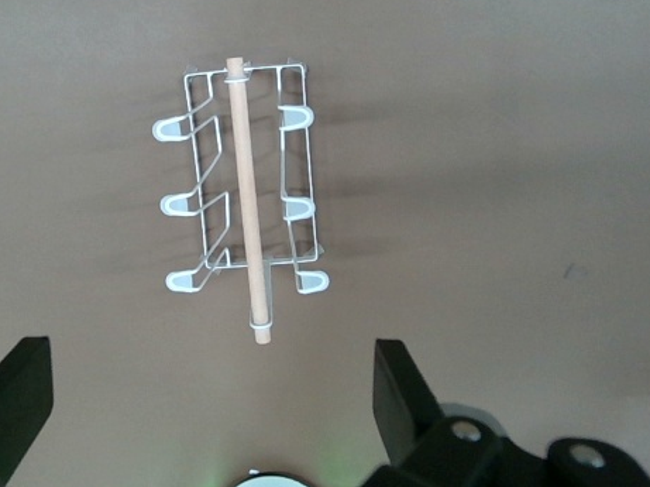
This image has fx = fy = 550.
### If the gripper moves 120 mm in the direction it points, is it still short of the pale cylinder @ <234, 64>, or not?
Yes

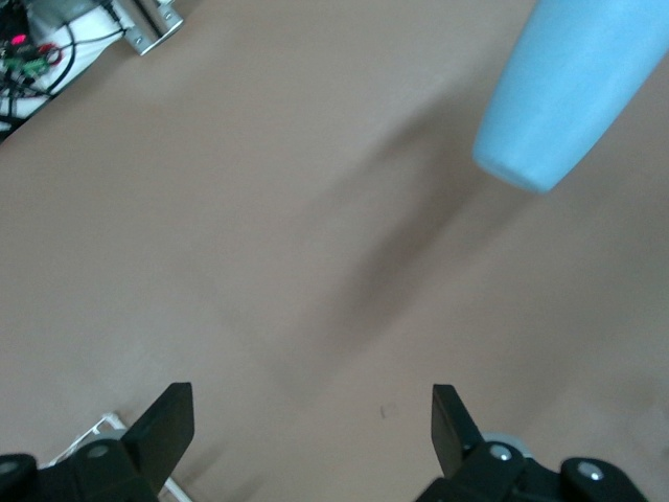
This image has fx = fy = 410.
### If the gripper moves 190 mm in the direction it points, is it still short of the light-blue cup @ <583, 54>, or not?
No

